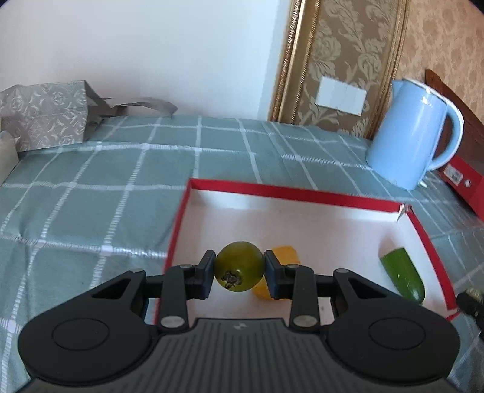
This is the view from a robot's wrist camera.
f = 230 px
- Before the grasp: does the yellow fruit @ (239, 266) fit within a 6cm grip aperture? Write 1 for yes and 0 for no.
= 1
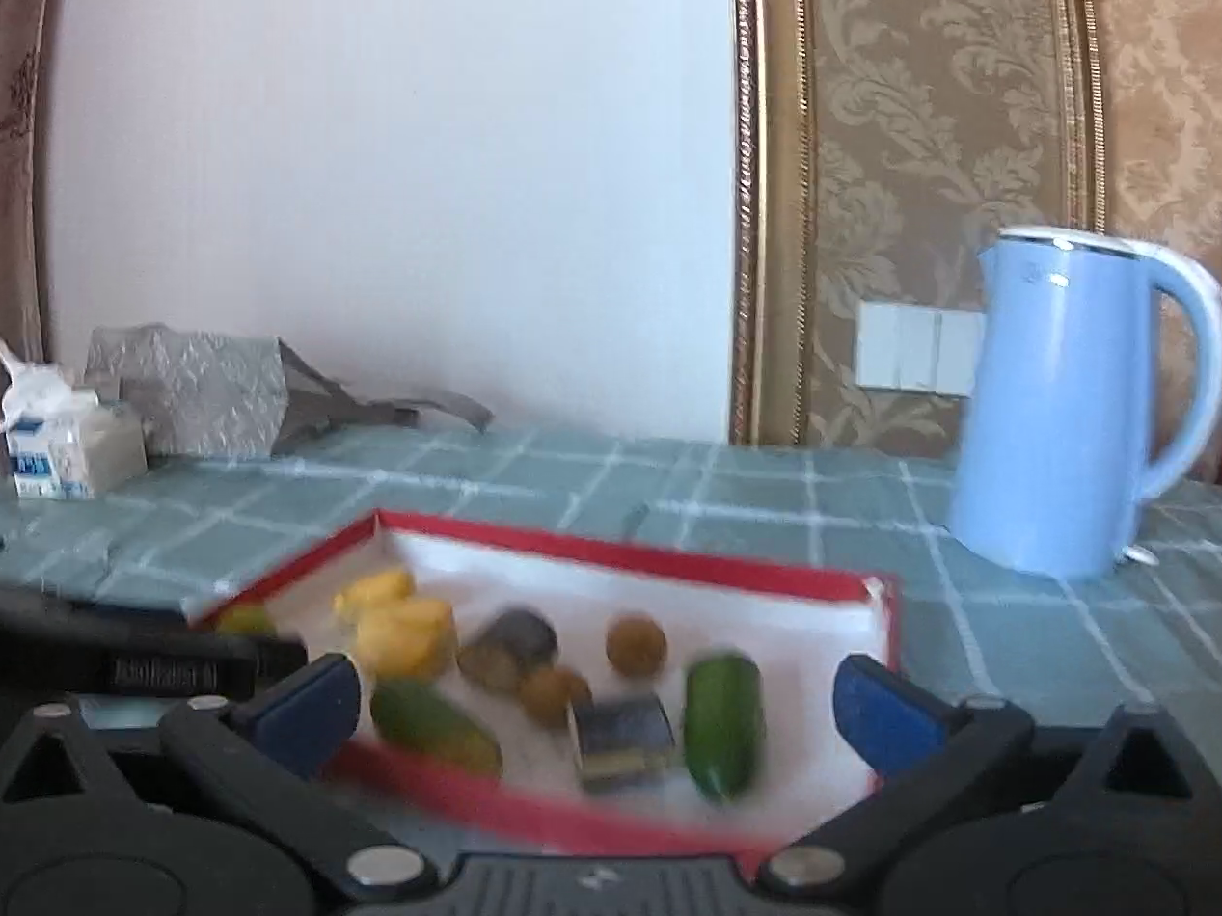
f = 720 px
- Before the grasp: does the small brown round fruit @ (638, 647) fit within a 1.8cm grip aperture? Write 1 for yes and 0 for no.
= 0
